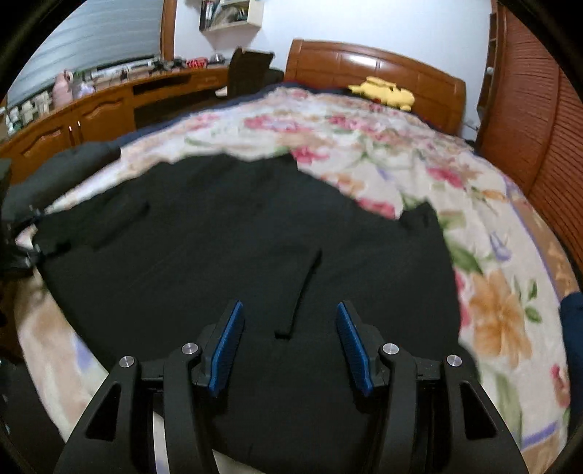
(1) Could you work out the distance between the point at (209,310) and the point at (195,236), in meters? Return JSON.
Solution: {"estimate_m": 0.087}
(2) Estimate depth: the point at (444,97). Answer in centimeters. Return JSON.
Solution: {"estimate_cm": 108.3}
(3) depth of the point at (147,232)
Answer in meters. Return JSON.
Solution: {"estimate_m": 0.207}
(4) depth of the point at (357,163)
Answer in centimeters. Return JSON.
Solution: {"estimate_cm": 43.6}
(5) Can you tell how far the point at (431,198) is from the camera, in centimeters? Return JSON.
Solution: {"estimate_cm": 35.9}
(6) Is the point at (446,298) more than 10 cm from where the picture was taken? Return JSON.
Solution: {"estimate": true}
